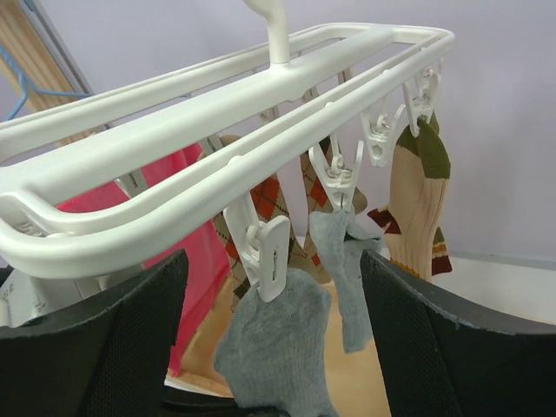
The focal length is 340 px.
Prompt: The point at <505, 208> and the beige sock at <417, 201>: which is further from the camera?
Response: the point at <505, 208>

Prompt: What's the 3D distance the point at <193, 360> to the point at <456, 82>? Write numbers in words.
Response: sixty centimetres

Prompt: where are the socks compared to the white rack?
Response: hanging under it from clips

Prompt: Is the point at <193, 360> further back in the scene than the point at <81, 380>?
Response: yes

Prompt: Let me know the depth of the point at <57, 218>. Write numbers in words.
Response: ten centimetres

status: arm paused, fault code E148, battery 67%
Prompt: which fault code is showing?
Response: E148

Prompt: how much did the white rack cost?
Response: can't tell from the photo

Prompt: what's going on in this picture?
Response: a white plastic hanging rack with clips is holding up several socks against a pale wall, with the gripper's dark fingers at the bottom edges.

